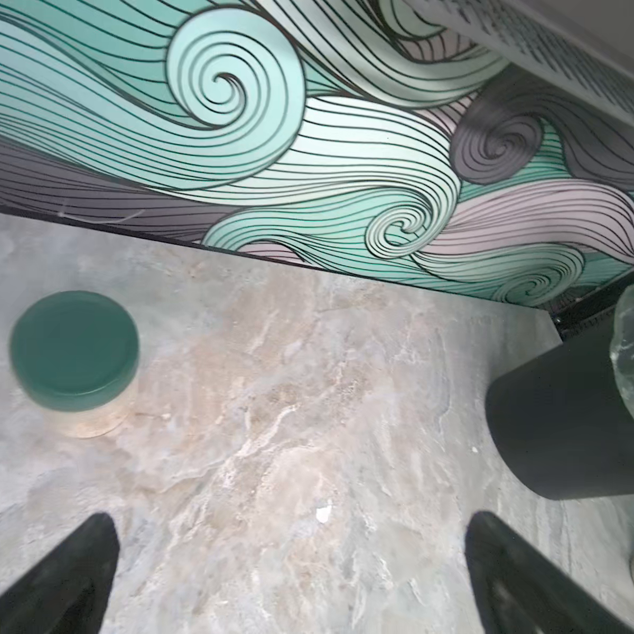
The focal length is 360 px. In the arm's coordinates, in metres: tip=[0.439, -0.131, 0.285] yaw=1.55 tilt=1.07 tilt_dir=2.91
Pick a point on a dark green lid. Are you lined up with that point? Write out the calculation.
Dark green lid: pixel (73, 346)
Where the gripper would land if lowered vertically: (178, 553)
Error right in the picture ≈ -0.103 m
Error up in the picture ≈ 0.114 m
Picture right, in the arm's axes = (cos(yaw), sin(yaw)) = (cos(1.55), sin(1.55)) = (0.021, 1.000)
Picture up, in the arm's axes = (-sin(yaw), cos(yaw)) = (-1.000, 0.021)
Move = error right × picture right + error up × picture up = -0.103 × (0.021, 1.000) + 0.114 × (-1.000, 0.021) = (-0.116, -0.101) m
New position = tip + move = (0.439, -0.131) + (-0.116, -0.101) = (0.323, -0.232) m
Length of the move = √((-0.116)² + (-0.101)²) = 0.154 m
Lined up (within 0.02 m)? 0.154 ≥ 0.02, so no
